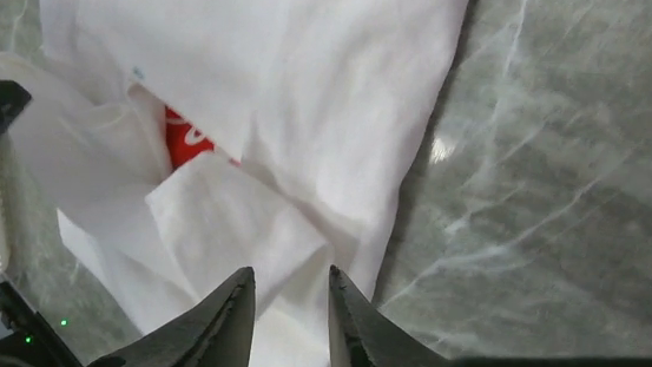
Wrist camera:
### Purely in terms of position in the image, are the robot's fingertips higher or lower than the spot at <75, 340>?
Higher.

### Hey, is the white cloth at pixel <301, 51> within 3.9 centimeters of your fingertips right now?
No.

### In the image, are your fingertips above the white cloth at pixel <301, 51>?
No.

